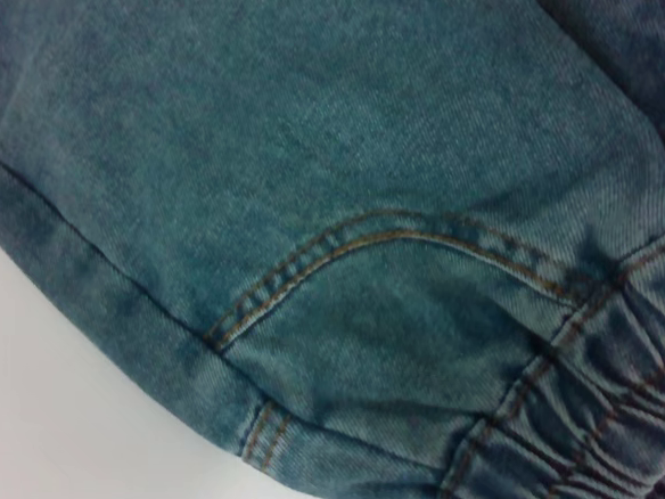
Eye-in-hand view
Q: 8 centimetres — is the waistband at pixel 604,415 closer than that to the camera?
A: Nope.
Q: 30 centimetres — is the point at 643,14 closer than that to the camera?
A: Yep.
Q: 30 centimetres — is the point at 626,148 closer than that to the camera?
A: Yep.
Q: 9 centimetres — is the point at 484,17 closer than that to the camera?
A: Nope.
